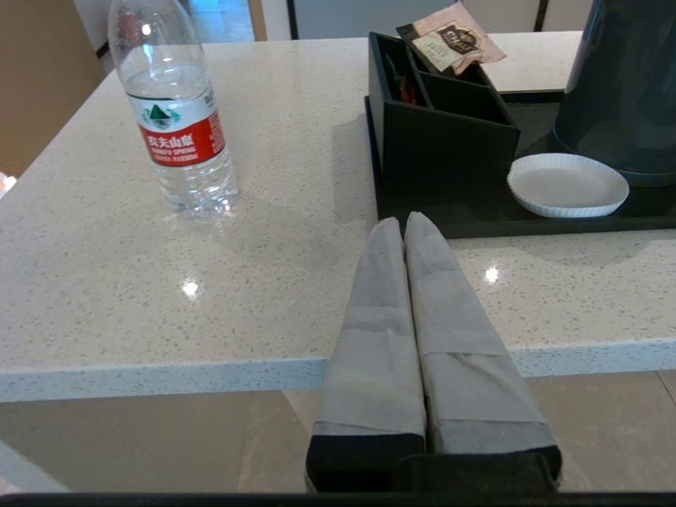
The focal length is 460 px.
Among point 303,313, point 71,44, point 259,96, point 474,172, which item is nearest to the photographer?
point 303,313

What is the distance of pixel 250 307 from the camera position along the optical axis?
0.341 meters

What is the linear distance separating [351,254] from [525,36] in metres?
0.565

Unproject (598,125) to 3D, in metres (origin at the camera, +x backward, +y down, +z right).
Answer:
(-0.401, -0.116, 0.237)

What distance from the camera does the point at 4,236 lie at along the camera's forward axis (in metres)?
0.422

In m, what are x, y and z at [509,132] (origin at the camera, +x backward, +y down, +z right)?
(-0.368, -0.099, 0.142)

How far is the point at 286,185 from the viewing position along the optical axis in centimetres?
44.7

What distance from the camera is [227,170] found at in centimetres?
37.1

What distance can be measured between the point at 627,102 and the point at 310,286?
30.6 cm

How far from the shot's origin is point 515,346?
0.298 m

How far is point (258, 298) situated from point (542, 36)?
25.67 inches

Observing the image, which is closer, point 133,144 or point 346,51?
point 133,144

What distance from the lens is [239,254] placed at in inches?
15.08

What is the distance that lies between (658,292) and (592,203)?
0.098 metres

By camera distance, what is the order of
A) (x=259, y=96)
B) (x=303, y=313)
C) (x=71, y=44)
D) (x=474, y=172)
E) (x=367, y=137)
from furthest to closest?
(x=71, y=44)
(x=259, y=96)
(x=367, y=137)
(x=474, y=172)
(x=303, y=313)

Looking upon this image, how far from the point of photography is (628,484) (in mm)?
1035

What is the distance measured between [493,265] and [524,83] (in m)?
0.359

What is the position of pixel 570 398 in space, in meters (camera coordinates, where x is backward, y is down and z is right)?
(-1.194, 0.394, 0.632)

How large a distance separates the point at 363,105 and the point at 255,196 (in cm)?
20.9

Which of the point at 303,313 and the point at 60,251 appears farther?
the point at 60,251

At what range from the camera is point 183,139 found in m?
0.320

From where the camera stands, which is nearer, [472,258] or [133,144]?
[472,258]

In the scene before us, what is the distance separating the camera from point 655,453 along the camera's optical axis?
1078 millimetres
